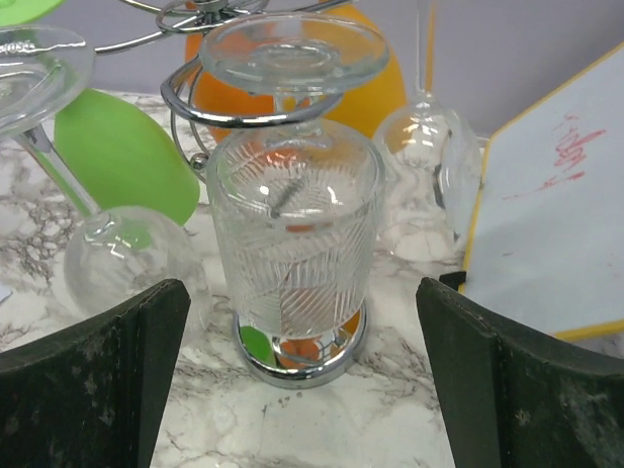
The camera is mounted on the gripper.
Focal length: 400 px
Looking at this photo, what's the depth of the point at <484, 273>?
15.4 in

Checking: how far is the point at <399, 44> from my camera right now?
21.7 in

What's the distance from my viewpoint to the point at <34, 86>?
5.3 in

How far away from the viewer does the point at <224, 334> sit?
17.2 in

